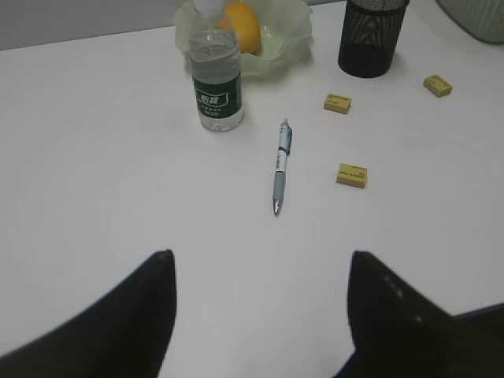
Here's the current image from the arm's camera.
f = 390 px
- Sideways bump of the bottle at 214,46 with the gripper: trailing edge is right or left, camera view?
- Right
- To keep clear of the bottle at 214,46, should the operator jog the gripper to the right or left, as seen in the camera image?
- Right
